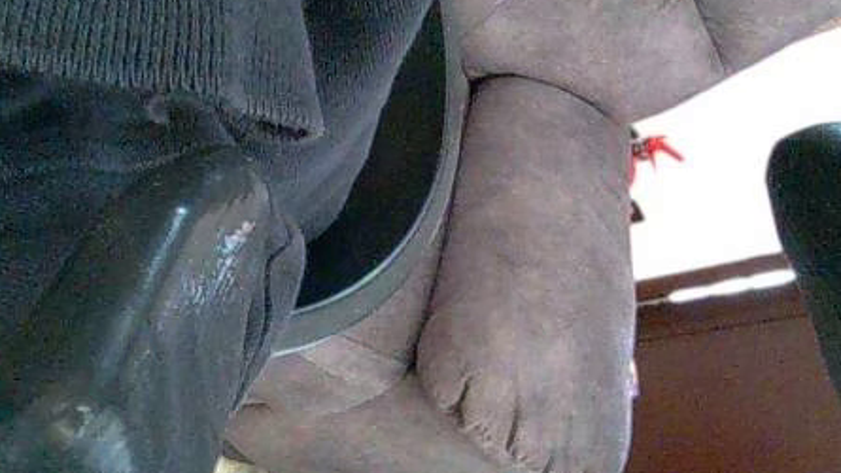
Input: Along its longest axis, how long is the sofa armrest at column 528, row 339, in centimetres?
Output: That's around 49.2 centimetres.
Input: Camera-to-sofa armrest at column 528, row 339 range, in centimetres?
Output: Approximately 80.8 centimetres.
